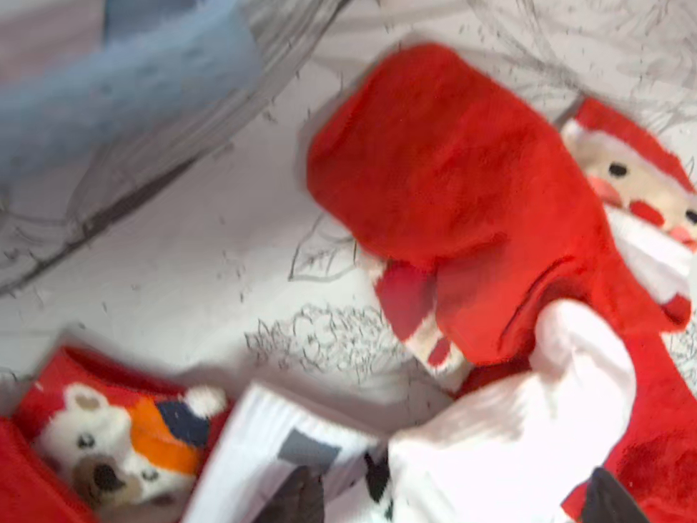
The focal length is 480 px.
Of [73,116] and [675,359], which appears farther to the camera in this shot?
[675,359]

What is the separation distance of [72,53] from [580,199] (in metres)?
0.204

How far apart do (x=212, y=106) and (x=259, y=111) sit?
0.063 ft

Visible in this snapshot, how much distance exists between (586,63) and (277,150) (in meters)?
0.148

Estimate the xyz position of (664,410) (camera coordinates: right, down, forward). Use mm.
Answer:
(145, 65, 201)

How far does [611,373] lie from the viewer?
17.3cm

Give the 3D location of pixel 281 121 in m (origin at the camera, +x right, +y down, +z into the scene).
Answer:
(-0.027, -0.057, 0.216)

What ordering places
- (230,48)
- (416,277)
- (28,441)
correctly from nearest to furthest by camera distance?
1. (230,48)
2. (416,277)
3. (28,441)

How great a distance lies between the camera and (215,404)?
211 mm

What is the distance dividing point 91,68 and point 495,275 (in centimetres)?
13.3

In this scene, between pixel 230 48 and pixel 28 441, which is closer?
pixel 230 48

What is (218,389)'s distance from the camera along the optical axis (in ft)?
0.701

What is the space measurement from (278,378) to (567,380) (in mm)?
120

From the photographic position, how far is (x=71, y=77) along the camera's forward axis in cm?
13.5

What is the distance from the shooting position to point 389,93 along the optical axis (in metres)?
0.200

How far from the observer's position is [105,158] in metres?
0.221

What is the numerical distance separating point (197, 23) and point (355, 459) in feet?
0.512

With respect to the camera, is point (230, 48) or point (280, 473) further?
point (280, 473)

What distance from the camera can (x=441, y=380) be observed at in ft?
0.678

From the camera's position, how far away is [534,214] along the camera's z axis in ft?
0.534

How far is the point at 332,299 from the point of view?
0.716 ft

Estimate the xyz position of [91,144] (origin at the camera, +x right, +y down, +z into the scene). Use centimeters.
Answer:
(-9.7, -4.4, 21.3)

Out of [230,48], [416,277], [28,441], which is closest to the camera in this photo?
[230,48]
